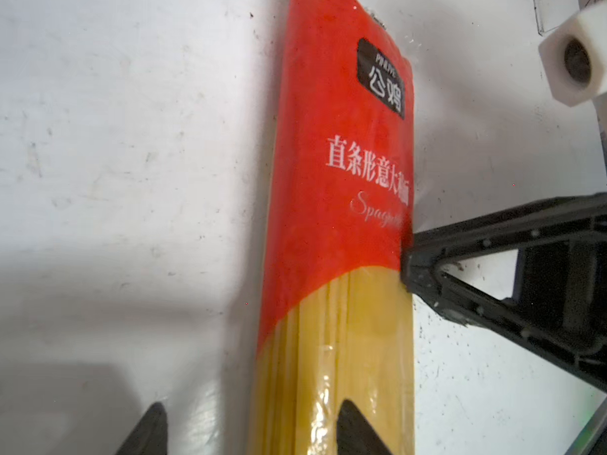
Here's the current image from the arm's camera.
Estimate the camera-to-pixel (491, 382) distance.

Close to 25.2cm.

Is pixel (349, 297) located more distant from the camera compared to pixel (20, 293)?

Yes.

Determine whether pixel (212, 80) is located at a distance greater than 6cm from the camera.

Yes.

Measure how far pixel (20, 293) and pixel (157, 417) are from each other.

Looks like 4.7cm.

